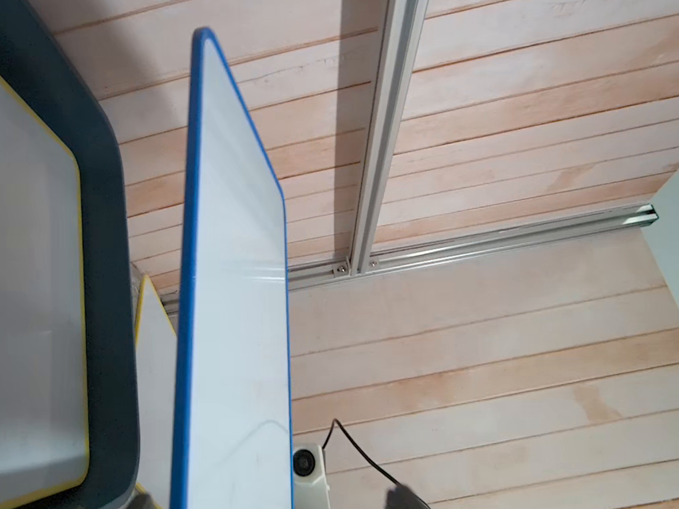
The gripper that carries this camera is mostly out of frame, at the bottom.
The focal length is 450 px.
(1) gripper to the blue-rimmed whiteboard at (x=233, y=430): go left or go right?
Solution: left
(2) What's the range from the camera to the blue-rimmed whiteboard, in centimeters?
Solution: 22.2
